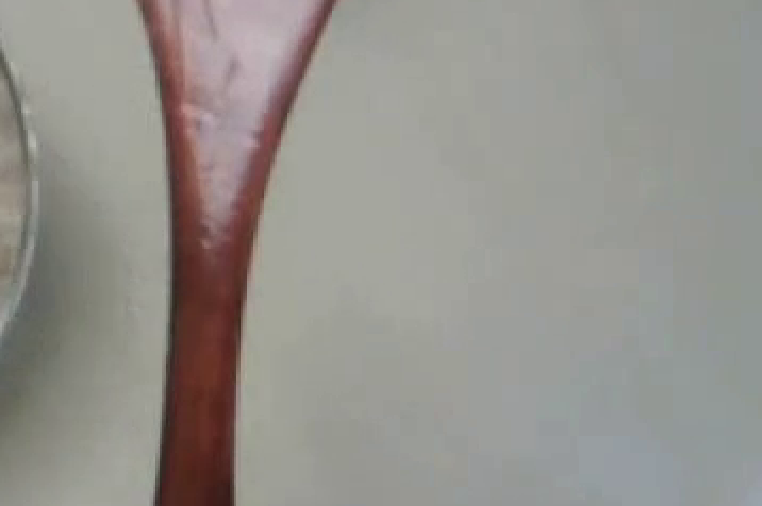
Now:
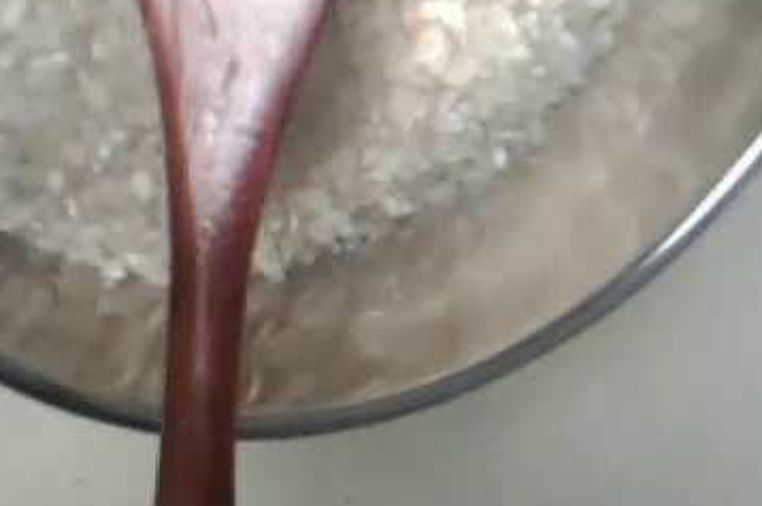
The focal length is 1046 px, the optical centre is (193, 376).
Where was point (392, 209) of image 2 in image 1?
out of view
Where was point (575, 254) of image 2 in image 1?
out of view
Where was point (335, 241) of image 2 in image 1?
out of view
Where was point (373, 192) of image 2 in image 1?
out of view
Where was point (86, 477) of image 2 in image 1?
out of view
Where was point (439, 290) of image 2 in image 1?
out of view
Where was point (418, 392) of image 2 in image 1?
out of view
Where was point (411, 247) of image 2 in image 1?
out of view
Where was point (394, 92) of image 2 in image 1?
out of view
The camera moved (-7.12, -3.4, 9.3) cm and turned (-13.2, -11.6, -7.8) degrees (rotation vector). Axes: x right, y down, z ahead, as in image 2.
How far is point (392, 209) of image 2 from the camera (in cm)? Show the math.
Same point in image 1: out of view, so can't triangulate
Depth by eye ≈ 15.5 cm
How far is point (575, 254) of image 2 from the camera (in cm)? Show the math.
Same point in image 1: out of view, so can't triangulate
Depth by eye ≈ 15.0 cm
